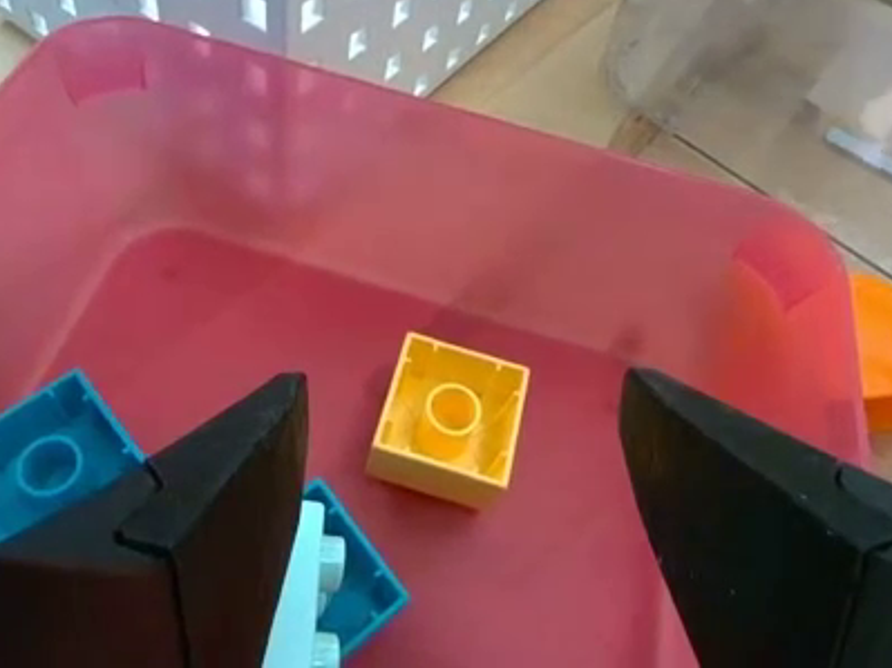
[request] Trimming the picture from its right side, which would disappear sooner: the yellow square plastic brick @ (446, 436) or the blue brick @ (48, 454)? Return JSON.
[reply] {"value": "the yellow square plastic brick"}
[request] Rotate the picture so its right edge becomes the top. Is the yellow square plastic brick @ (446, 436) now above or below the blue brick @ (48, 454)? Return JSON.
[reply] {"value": "above"}
